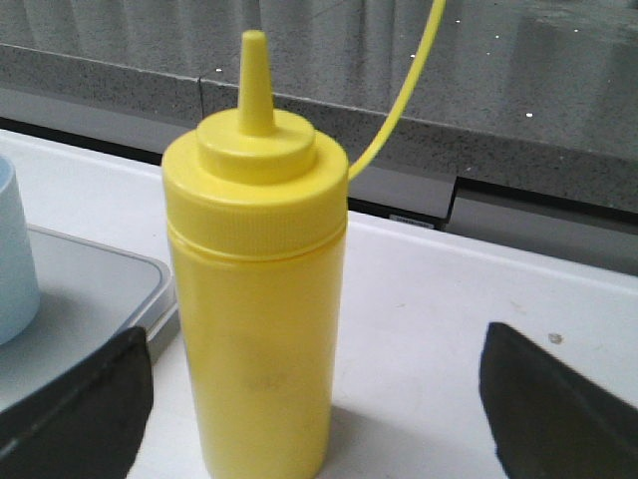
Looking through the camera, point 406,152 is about 38.1 cm away.
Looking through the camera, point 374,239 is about 40.3 cm away.
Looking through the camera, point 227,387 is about 18.5 cm away.
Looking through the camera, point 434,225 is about 42.6 cm away.
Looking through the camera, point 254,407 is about 19.1 cm away.
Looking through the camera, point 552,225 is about 38.8 cm away.
